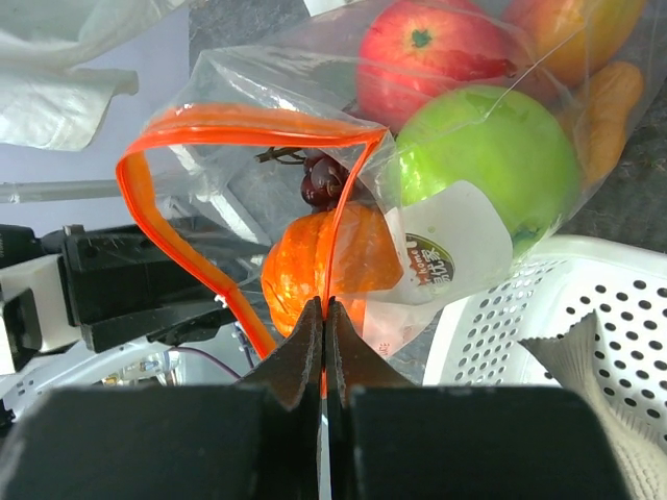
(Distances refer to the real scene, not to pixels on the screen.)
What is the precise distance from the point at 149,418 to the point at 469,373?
285 mm

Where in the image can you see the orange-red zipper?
(335,236)

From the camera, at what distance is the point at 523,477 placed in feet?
0.095

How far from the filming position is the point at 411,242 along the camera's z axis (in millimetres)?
162

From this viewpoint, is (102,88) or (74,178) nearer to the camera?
(102,88)

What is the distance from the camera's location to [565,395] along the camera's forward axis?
0.033m

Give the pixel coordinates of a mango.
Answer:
(568, 25)

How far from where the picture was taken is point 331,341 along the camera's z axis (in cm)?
10.1

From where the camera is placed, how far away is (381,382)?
7.5 cm

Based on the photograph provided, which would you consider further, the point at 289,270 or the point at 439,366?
the point at 439,366

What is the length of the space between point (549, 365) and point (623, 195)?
4.80 inches

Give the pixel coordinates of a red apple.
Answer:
(428,52)

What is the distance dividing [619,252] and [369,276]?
0.355 ft

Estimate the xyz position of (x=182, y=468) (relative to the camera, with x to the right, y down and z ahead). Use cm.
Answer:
(-1.1, 1.6, 2.9)

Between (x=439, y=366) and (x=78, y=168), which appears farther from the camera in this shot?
(x=78, y=168)

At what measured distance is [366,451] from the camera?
1.25 inches

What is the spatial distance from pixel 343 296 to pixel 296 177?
34.3cm

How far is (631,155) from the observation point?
0.234m

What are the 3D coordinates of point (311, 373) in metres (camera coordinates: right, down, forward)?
(-0.004, 0.024, 0.081)

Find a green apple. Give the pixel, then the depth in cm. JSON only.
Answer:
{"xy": [490, 156], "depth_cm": 15.8}

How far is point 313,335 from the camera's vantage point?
10.3cm
